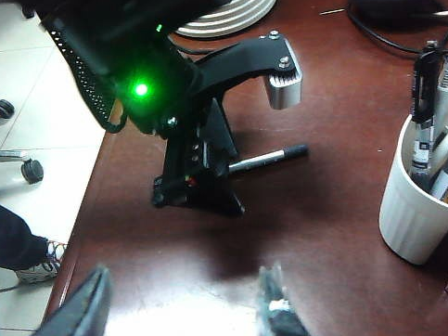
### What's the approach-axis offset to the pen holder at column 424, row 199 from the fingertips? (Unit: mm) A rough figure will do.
128

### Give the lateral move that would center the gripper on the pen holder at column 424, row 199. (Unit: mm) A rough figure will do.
127 to the right

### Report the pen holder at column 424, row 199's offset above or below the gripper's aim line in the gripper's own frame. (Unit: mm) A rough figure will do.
93 down

